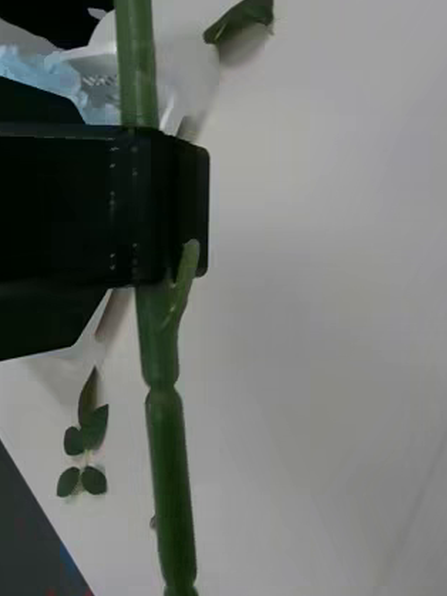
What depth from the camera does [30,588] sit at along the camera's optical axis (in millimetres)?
2087

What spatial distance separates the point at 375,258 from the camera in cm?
43.3

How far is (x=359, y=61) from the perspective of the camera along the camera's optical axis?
50.5cm

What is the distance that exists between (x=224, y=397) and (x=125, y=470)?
158 millimetres

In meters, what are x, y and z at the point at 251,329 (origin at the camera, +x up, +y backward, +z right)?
(-0.028, -0.507, 0.024)

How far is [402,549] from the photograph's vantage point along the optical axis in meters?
0.354

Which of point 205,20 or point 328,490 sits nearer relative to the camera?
point 328,490

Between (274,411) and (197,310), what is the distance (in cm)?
15.3

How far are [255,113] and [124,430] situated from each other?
0.367 m

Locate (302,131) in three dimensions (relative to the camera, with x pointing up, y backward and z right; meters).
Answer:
(0.156, -0.533, 0.073)

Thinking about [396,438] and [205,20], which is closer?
[396,438]

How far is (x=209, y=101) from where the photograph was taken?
26.17 inches

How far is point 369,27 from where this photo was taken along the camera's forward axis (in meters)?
0.508

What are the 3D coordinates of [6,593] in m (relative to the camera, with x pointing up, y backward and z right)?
(-1.222, -2.205, -0.894)

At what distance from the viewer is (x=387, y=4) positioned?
499 mm

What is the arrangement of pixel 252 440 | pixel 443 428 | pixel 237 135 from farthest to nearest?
1. pixel 237 135
2. pixel 252 440
3. pixel 443 428

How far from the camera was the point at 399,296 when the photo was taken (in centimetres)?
40.8

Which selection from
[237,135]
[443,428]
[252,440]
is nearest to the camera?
[443,428]

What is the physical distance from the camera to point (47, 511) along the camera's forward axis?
674 millimetres

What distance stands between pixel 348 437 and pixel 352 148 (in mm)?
239

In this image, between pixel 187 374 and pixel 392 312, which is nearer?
pixel 392 312

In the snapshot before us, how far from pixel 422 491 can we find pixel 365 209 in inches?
8.49

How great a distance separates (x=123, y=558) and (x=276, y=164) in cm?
41.8
